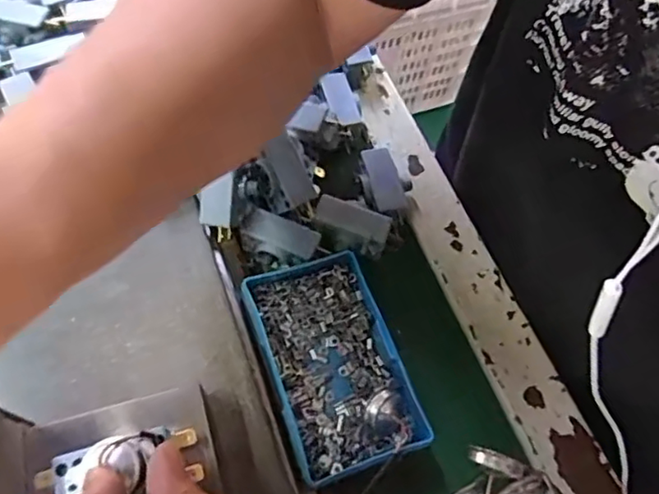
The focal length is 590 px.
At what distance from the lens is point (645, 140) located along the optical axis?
0.840ft

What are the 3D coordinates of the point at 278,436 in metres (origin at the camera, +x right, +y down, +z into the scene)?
(-0.026, 0.096, 0.302)

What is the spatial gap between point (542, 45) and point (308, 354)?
0.20 metres

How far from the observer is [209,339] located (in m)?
0.31

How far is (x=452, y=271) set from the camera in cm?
37.2

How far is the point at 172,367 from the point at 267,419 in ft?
0.18

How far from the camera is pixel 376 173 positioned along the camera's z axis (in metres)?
0.38

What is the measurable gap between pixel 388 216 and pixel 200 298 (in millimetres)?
124

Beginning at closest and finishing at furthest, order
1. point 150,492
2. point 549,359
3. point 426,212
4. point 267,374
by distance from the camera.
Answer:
point 150,492, point 267,374, point 549,359, point 426,212

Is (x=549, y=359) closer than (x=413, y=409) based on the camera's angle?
No

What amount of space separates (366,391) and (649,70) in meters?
0.21

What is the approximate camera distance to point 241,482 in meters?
0.28

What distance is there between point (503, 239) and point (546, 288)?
1.53 inches

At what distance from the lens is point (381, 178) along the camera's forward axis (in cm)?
37.6

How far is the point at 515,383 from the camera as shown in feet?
1.13

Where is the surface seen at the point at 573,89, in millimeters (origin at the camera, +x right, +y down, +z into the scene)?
(106, -68, 257)

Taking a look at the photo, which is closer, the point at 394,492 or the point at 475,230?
the point at 394,492

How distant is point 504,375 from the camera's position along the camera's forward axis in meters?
0.35

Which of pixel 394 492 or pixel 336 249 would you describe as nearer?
pixel 394 492

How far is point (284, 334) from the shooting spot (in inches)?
13.29

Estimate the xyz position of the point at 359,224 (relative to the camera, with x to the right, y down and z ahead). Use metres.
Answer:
(0.018, -0.014, 0.357)

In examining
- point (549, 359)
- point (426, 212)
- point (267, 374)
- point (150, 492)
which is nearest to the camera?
point (150, 492)

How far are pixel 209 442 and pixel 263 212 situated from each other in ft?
0.46
